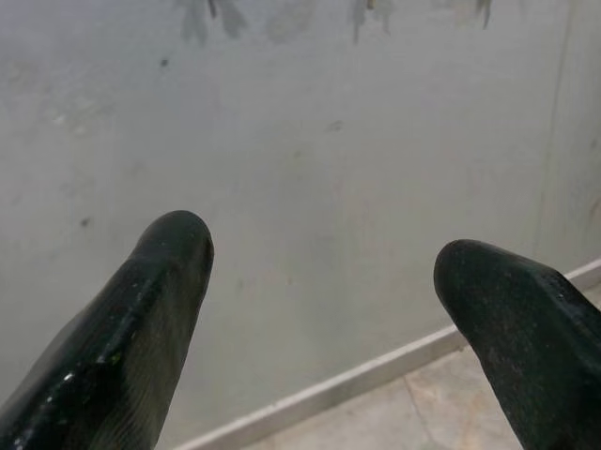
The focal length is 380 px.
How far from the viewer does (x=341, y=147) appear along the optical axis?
64.9 centimetres

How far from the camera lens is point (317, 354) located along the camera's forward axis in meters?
0.860

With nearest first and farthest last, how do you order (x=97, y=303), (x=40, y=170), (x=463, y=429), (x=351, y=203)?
(x=97, y=303) < (x=40, y=170) < (x=351, y=203) < (x=463, y=429)

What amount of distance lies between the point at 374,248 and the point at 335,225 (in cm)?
11.4

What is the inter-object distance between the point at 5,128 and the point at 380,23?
531 millimetres

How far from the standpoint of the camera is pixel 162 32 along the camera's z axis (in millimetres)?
487

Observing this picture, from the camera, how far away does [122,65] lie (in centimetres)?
48.7

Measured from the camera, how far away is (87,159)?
1.711ft

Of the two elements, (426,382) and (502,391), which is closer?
(502,391)

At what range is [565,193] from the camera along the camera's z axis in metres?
0.909

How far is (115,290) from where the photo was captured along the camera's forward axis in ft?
0.218

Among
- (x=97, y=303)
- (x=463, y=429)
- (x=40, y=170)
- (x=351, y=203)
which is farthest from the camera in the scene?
(x=463, y=429)

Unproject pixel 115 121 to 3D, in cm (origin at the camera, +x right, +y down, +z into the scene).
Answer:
(-25.6, -14.1, 51.2)

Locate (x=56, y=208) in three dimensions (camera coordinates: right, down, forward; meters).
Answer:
(-0.349, -0.025, 0.536)

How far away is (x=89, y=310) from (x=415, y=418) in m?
0.983

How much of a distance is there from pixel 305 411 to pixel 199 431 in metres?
0.243

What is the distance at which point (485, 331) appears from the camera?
8.5 cm

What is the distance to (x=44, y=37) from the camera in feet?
1.467

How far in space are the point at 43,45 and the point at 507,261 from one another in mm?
555

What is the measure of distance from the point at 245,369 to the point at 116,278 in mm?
801

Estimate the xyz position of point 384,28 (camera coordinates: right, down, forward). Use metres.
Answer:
(0.120, -0.303, 0.585)

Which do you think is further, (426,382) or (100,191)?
(426,382)

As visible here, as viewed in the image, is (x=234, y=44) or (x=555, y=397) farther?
(x=234, y=44)
